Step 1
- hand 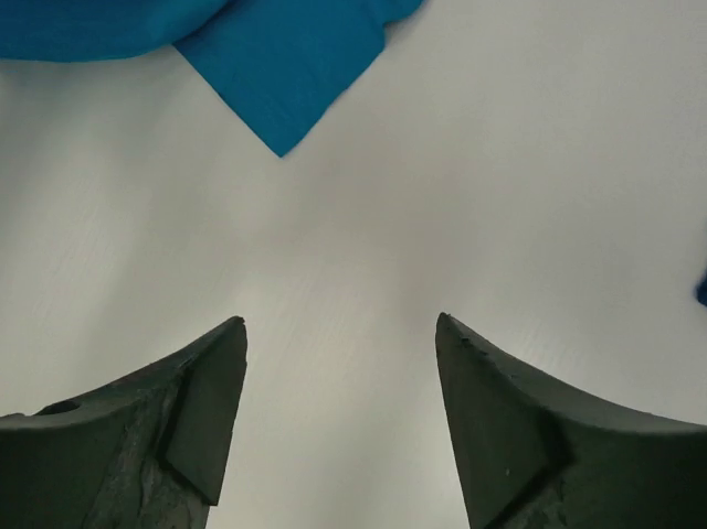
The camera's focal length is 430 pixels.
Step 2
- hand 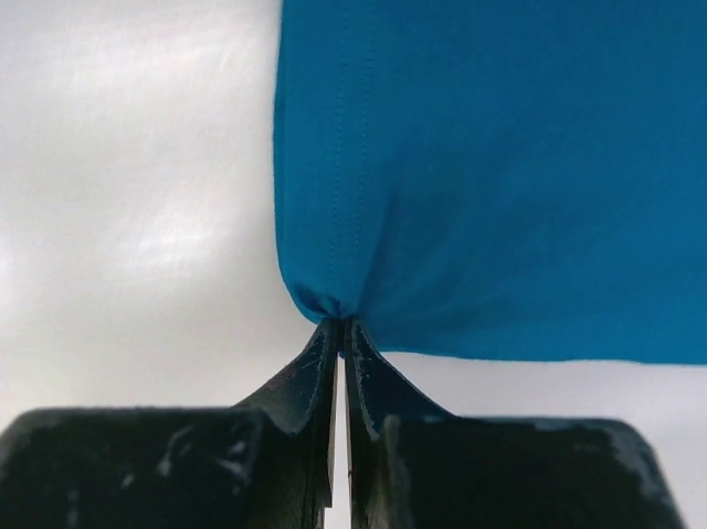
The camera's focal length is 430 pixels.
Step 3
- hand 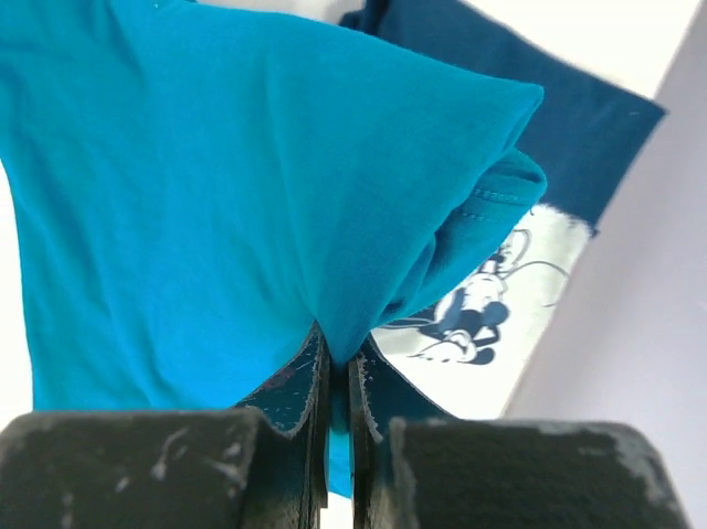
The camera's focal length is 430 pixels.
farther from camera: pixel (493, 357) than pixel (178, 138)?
Yes.
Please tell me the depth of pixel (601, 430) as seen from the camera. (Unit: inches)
1.3 in.
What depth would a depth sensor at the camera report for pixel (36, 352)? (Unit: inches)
8.5 in.
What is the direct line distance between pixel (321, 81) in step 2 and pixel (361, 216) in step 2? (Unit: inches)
1.6 in.
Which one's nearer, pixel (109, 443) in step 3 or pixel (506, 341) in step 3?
Pixel (109, 443) in step 3.
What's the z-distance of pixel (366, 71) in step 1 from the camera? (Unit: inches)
13.8 in.
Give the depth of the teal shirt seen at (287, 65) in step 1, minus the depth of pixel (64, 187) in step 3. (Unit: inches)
6.5 in.
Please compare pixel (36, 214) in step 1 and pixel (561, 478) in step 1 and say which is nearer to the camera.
Pixel (561, 478) in step 1.
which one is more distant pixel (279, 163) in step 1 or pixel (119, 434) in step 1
Pixel (279, 163) in step 1.
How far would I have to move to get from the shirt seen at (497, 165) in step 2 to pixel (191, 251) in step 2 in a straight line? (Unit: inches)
3.8 in.
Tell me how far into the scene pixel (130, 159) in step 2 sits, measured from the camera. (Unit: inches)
4.7 in.
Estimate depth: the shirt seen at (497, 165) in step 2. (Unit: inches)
5.1 in.
